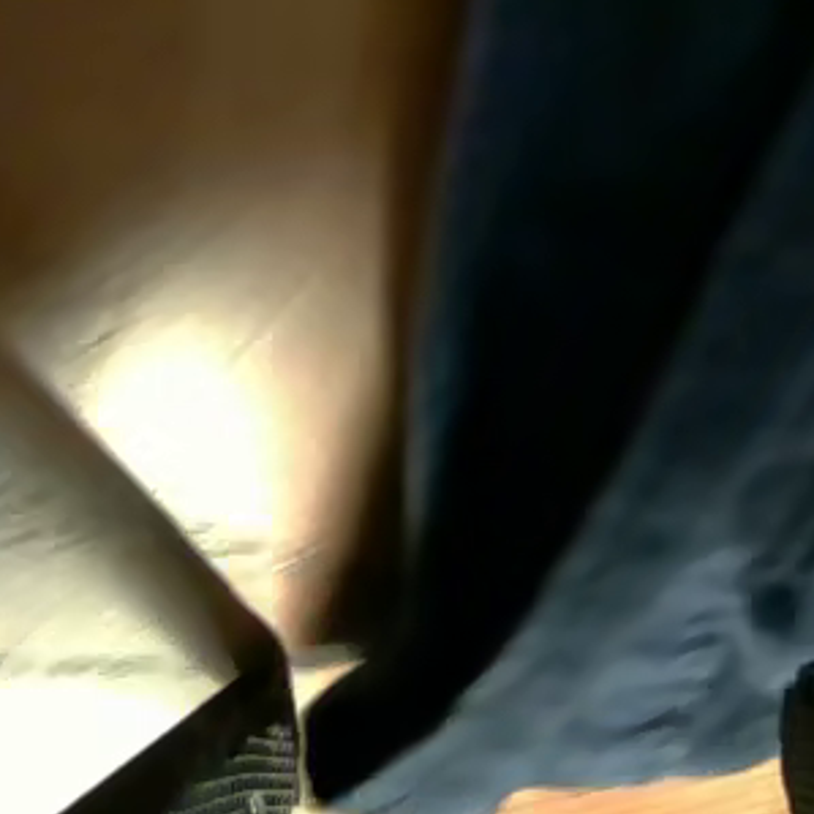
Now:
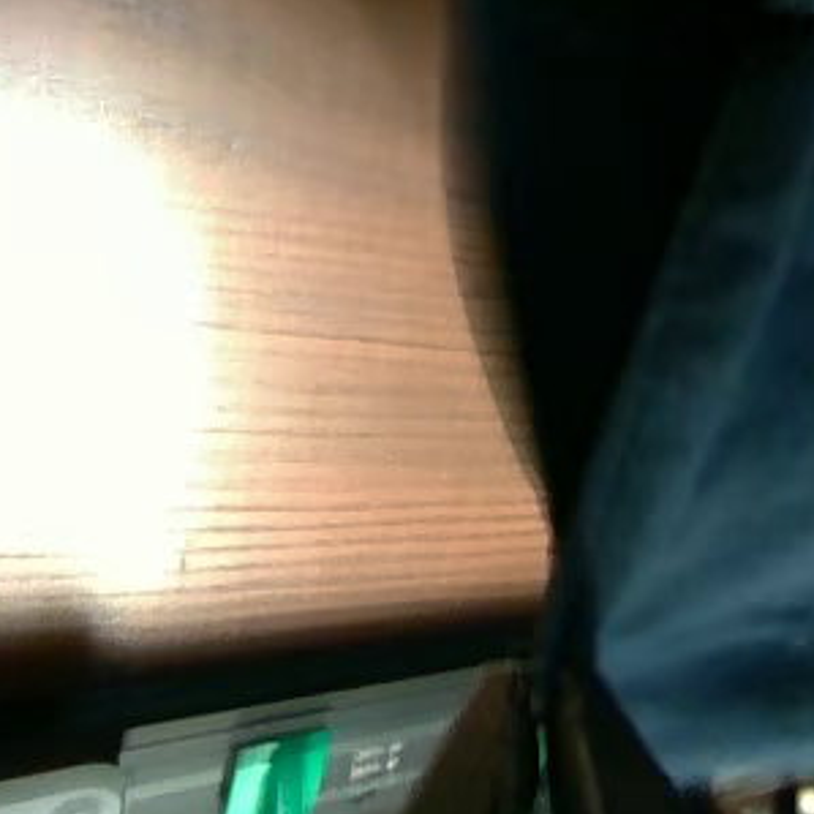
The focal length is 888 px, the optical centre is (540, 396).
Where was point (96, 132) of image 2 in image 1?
[172, 702]
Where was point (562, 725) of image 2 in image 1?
on the gripper
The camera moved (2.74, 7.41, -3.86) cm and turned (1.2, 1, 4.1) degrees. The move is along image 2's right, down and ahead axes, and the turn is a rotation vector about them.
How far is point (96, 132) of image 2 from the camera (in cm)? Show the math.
In image 1: (172, 702)
Lens distortion: small
With the camera's turn undone = (172, 702) rotated by (-1.2, -1, -4.1) degrees = (175, 752)
Parallax in y = 752 − 132 = 620 px
Pixels from centre = 752 − 396 = 356 px
Depth = (focal length × move down − pixels from centre × move ahead) / parallax = (888 × 7.41 − 356 × (-3.86)) / 620 = (6580.08 − (-1374.16)) / 620 = 7954.24 / 620 = 12.8 cm
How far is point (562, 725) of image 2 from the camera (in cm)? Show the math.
In image 1: it moves with the camera, so can't triangulate
Depth by eye ≈ 7.8 cm
